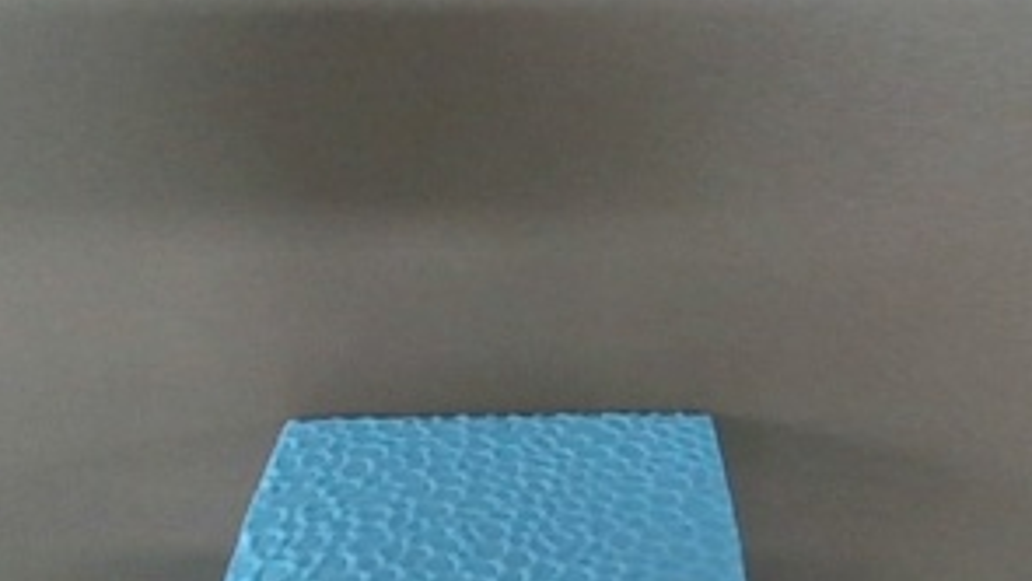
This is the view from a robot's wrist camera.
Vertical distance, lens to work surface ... 0.175 m
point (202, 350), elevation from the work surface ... 0.000 m
